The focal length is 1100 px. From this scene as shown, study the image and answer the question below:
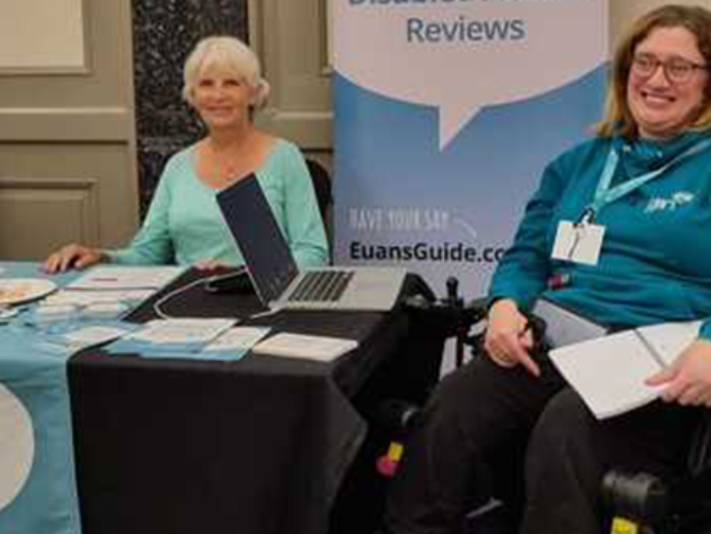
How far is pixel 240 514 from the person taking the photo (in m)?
1.71

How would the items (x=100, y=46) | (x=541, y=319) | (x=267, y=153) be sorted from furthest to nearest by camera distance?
(x=100, y=46) → (x=267, y=153) → (x=541, y=319)

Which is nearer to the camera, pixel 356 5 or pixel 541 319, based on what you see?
pixel 541 319

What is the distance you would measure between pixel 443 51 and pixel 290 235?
0.71m

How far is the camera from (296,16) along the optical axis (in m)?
3.32

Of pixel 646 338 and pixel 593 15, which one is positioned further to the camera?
pixel 593 15

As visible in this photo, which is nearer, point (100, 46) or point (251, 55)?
point (251, 55)

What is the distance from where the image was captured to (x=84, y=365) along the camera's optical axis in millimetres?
1705

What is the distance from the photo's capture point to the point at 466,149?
303 centimetres

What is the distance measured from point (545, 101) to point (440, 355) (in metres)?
0.96

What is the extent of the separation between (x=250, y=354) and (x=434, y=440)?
35 centimetres

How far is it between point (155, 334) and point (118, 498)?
0.27 meters

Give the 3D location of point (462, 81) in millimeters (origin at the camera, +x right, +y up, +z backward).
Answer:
(291, 504, -2999)

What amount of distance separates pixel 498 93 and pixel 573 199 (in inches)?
38.0

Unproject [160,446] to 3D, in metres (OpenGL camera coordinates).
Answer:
(-0.30, -0.28, -1.72)

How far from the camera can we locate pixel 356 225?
3.15 meters

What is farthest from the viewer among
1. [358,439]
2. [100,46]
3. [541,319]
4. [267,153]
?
[100,46]

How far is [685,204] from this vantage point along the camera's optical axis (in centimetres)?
190

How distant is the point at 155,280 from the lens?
2266 mm

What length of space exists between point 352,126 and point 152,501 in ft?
5.28

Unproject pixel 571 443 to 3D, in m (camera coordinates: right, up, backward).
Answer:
(0.33, -0.27, -1.67)

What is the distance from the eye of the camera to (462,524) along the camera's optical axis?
1.81 m

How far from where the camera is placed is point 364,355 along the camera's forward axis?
1.80 metres
